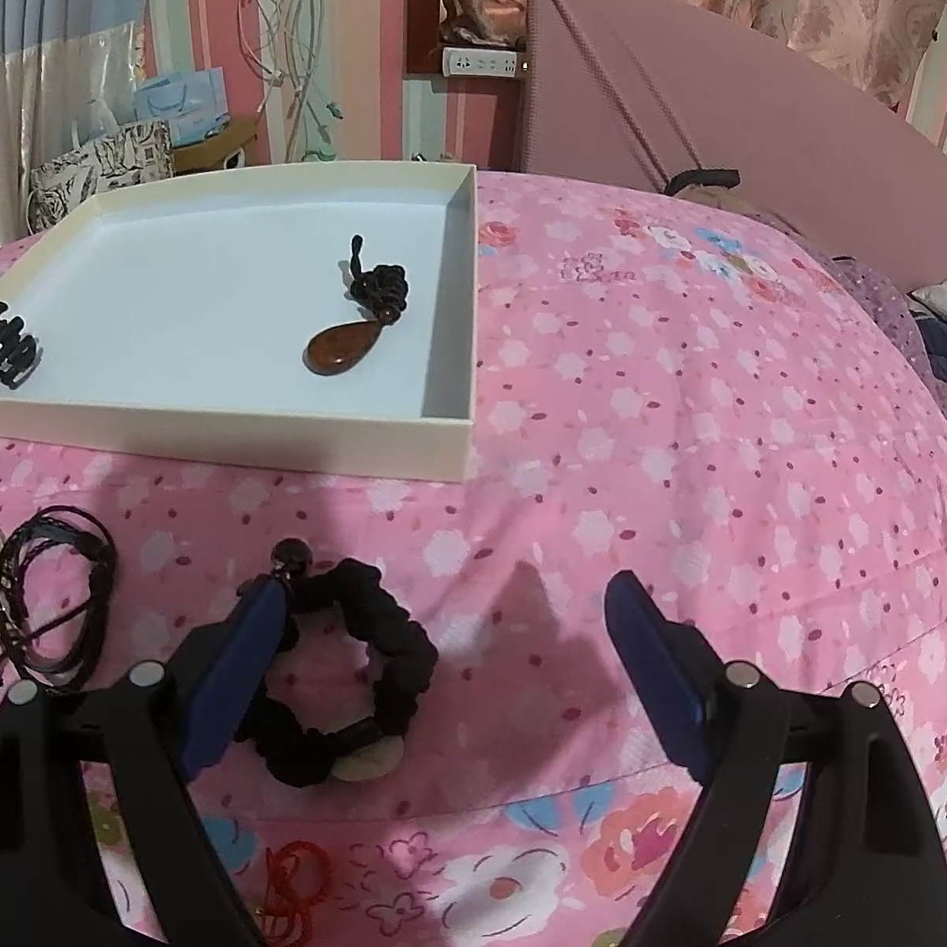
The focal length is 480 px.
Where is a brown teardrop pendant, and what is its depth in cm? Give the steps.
Pixel: (338, 348)
Opposite edges: (304, 358), (377, 340)
Size in the image = sqrt((377 - 304)^2 + (358 - 340)^2) = 75 px
True size: about 3.2 cm
Distance = focal length * true size / size in the image = 480 * 3.2 / 75 = 20.5 cm
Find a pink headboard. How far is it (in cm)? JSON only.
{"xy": [621, 63], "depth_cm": 63.9}
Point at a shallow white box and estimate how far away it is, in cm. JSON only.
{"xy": [173, 303], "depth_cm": 23.8}
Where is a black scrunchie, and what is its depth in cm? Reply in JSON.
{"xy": [299, 754], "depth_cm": 10.2}
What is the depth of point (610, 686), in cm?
12.5
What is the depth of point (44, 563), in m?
0.137
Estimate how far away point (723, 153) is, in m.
0.743
